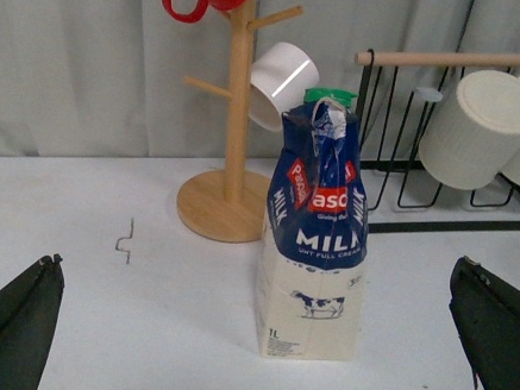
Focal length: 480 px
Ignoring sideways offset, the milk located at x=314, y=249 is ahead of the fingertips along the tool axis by 15 cm.
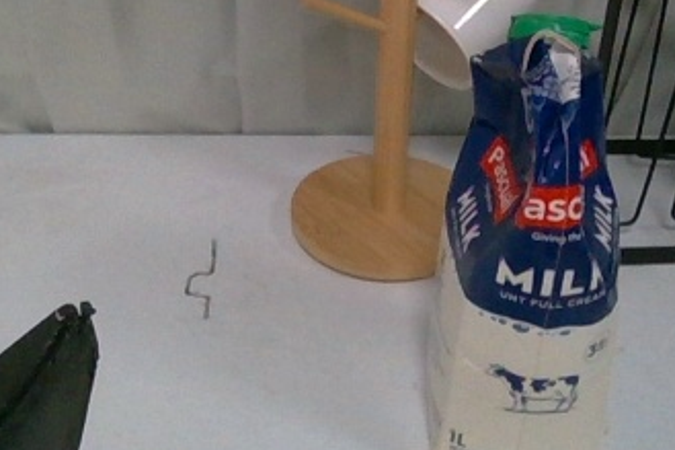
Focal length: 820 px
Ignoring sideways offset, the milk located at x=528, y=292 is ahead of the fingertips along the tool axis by 15 cm.
